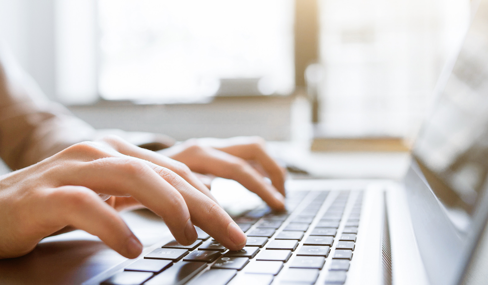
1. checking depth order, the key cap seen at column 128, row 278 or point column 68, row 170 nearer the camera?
the key cap seen at column 128, row 278
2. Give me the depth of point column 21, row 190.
about 23 centimetres
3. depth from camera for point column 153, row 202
about 23 centimetres
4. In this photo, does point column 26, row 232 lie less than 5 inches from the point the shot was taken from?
nope
